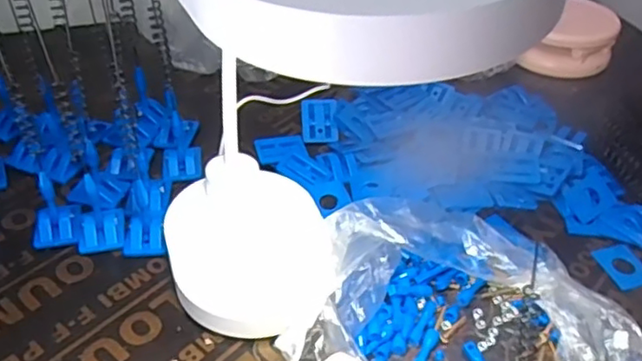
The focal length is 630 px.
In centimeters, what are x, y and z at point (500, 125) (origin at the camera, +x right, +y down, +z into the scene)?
(17.4, -5.4, 60.9)

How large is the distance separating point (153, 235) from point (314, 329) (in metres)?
0.178

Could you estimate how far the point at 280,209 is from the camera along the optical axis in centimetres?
50.2

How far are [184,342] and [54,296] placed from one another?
11.0 centimetres

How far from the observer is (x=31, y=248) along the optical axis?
49.8 cm

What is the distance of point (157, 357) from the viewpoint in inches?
16.62

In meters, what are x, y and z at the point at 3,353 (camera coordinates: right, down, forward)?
(-0.215, 0.117, 0.423)

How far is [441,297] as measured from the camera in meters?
0.460

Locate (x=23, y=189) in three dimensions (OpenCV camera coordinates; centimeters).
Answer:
(-26.3, 0.8, 55.4)

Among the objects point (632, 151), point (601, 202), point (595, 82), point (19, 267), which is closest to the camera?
point (19, 267)

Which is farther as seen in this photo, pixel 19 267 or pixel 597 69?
pixel 597 69

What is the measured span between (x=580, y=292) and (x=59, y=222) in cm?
40.0

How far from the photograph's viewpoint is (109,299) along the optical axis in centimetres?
46.1

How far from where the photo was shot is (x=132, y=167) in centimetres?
56.6

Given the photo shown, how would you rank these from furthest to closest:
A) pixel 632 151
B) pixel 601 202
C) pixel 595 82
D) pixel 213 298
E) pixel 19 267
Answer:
pixel 595 82
pixel 632 151
pixel 601 202
pixel 19 267
pixel 213 298

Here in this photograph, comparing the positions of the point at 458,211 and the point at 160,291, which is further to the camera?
the point at 458,211

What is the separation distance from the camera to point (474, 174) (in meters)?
0.551

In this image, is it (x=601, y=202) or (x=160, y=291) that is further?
(x=601, y=202)

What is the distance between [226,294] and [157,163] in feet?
0.611

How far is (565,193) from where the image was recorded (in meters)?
0.542

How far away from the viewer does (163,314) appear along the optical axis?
17.67 inches

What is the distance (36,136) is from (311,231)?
0.280 meters
